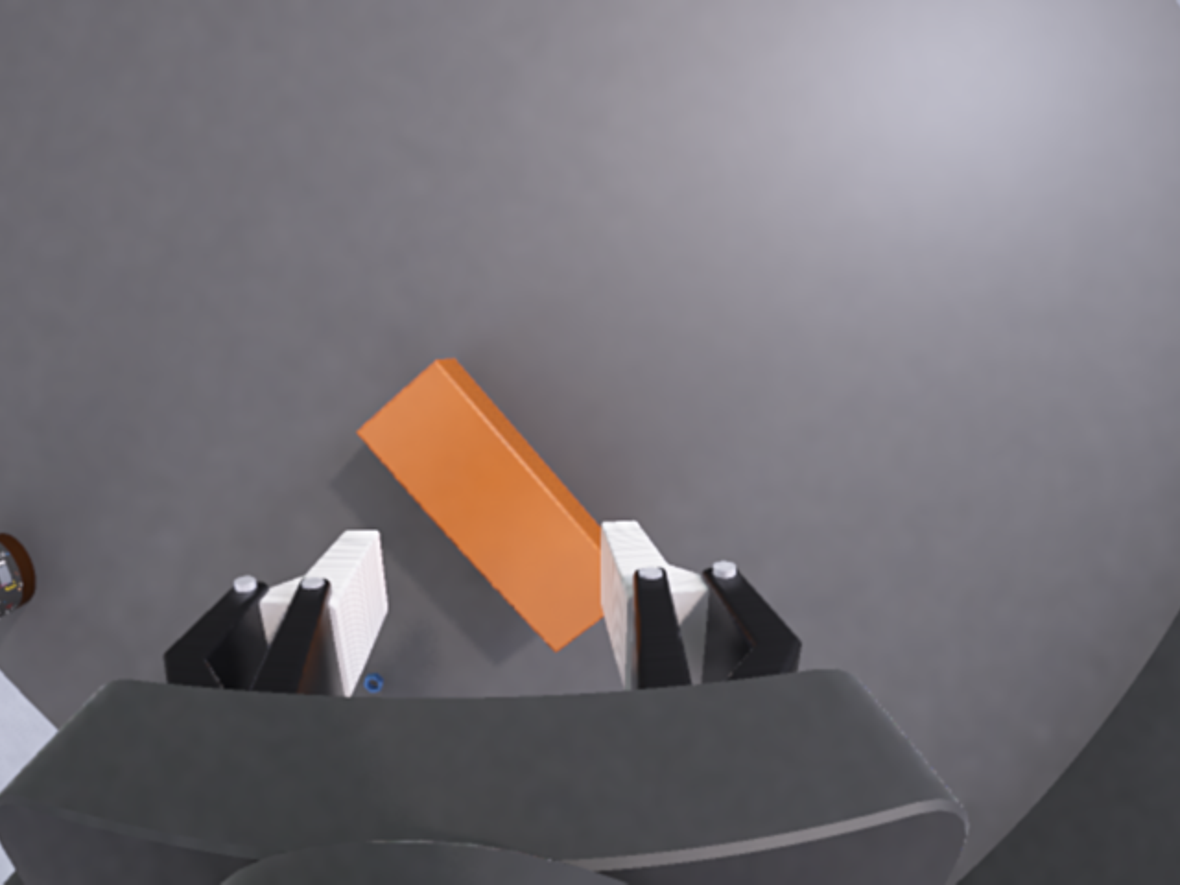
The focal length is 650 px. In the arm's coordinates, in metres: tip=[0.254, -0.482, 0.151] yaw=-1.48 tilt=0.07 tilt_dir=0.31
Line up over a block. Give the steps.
Block: at (493, 498)
Going straight down, the gripper lands at: (505, 489)
Offset right in the image ≈ -0.005 m
Offset up in the image ≈ -0.004 m
Image right, in the arm's axes = (cos(yaw), sin(yaw)) = (cos(-1.48), sin(-1.48)) = (0.091, -0.996)
Image up, in the arm's axes = (-sin(yaw), cos(yaw)) = (0.996, 0.091)
Move = offset right × image right + offset up × image up = -0.005 × (0.091, -0.996) + (-0.004) × (0.996, 0.091) = (-0.004, 0.005) m
Target = tip + move = (0.254, -0.482) + (-0.004, 0.005) = (0.250, -0.477) m
Distance to move = √((-0.004)² + 0.005²) = 0.006 m
Lined up before the move (within 0.02 m)? 0.006 < 0.02, so yes
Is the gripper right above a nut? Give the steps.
Nut: at (373, 677)
Going straight down, the gripper lands at: (505, 489)
Offset right in the image ≈ -0.082 m
Offset up in the image ≈ -0.117 m
Image right, in the arm's axes = (cos(yaw), sin(yaw)) = (cos(-1.48), sin(-1.48)) = (0.091, -0.996)
Image up, in the arm's axes = (-sin(yaw), cos(yaw)) = (0.996, 0.091)
Move = offset right × image right + offset up × image up = -0.082 × (0.091, -0.996) + (-0.117) × (0.996, 0.091) = (-0.124, 0.071) m
Target = tip + move = (0.254, -0.482) + (-0.124, 0.071) = (0.130, -0.411) m
Distance to move = √((-0.124)² + 0.071²) = 0.143 m
Lined up (within 0.02 m)? 0.143 ≥ 0.02, so no
